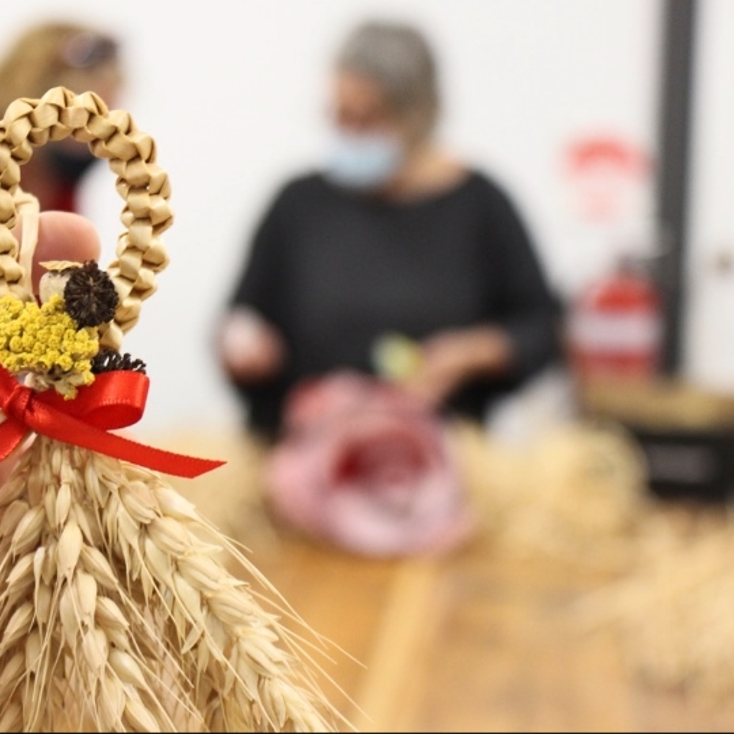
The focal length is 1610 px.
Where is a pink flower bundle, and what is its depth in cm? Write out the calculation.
Position in the image: (367, 469)
Endpoints: (286, 415), (462, 537)
Apparent size = √((462 − 286)² + (537 − 415)²) = 214 px
True size ≈ 25.5 cm
Distance = focal length × true size ÷ apparent size = 1610 × 25.5 ÷ 214 = 191.8 cm
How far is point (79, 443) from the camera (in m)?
0.84
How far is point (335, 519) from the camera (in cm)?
186.7
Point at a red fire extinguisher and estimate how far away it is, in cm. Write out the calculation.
Position in the image: (617, 325)
Endpoints: (602, 377), (635, 260)
Apparent size = √((635 − 602)² + (377 − 260)²) = 122 px
True size ≈ 19.0 cm
Distance = focal length × true size ÷ apparent size = 1610 × 19.0 ÷ 122 = 250.7 cm
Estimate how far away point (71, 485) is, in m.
0.84
